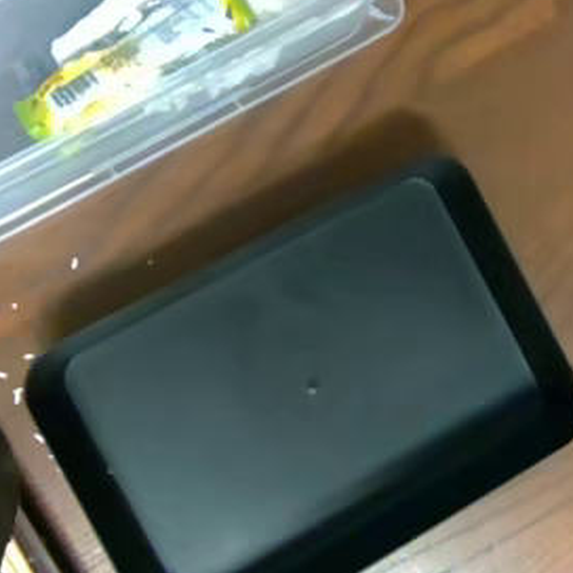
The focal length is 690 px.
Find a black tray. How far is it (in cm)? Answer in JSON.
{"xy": [304, 401], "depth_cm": 40.6}
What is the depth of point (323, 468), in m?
0.41
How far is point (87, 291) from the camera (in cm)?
39.5
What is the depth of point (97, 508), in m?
0.38
